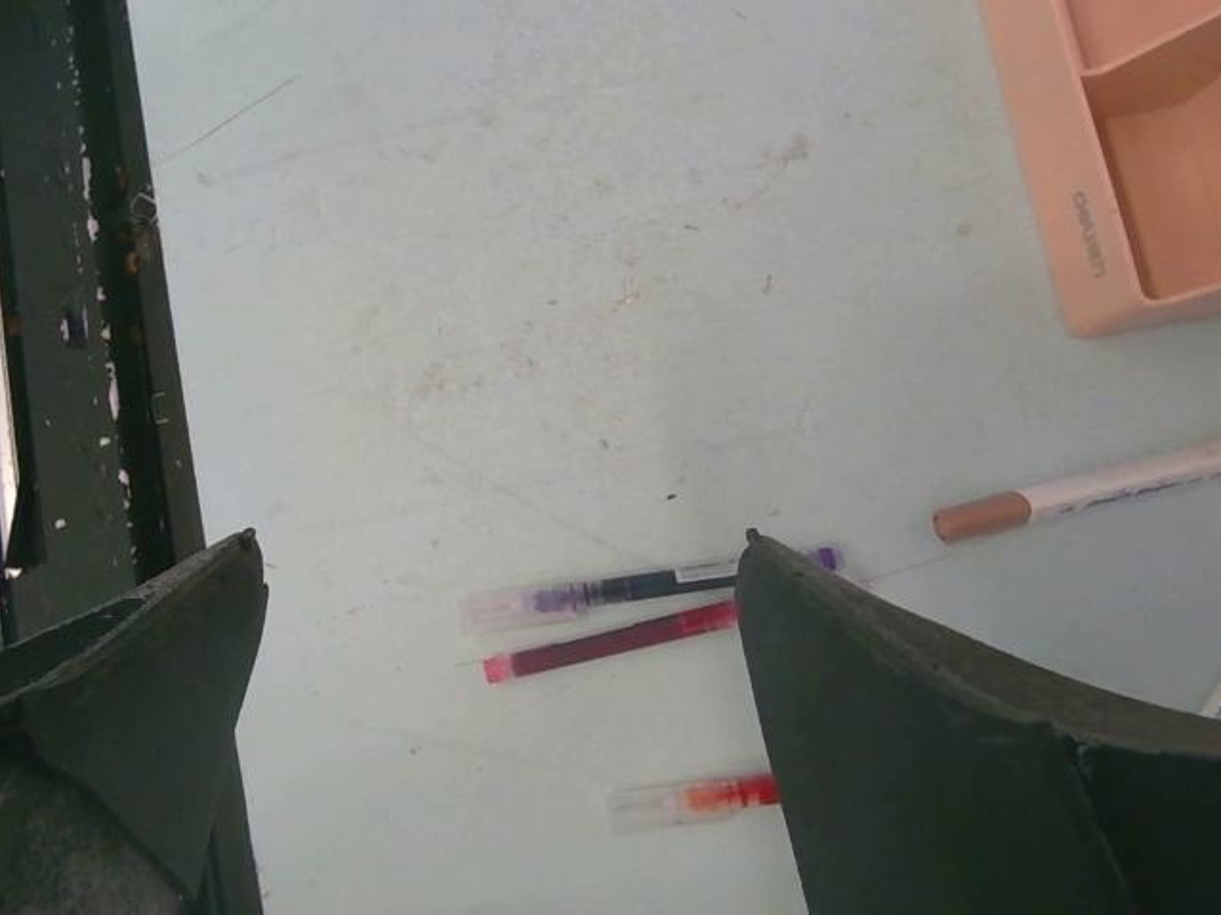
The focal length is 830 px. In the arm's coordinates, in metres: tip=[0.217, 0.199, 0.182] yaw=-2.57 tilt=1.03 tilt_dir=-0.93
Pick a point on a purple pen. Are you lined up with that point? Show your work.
Purple pen: at (558, 601)
Going straight down, the gripper lands at: (548, 560)
Error right in the image ~ 0.003 m
Error up in the image ~ -0.015 m
Image right, in the arm's axes = (cos(yaw), sin(yaw)) = (cos(-2.57), sin(-2.57)) = (-0.841, -0.541)
Image up, in the arm's axes = (-sin(yaw), cos(yaw)) = (0.541, -0.841)
Move = error right * image right + error up * image up = 0.003 * (-0.841, -0.541) + (-0.015) * (0.541, -0.841) = (-0.011, 0.011) m
Target = tip + move = (0.217, 0.199) + (-0.011, 0.011) = (0.206, 0.210) m
Distance to move = sqrt((-0.011)**2 + 0.011**2) = 0.016 m
Lined up (within 0.02 m)? 0.016 < 0.02, so yes
